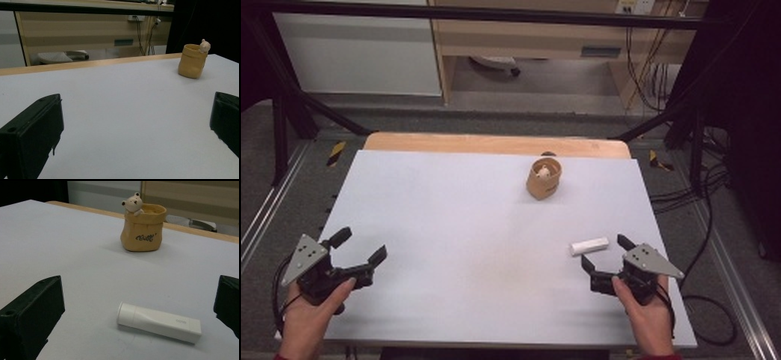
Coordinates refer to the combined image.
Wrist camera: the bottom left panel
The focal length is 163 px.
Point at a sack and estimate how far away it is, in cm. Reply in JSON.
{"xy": [143, 227], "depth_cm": 28.9}
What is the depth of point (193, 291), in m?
0.23
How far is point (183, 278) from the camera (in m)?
0.26
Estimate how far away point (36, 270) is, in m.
0.27
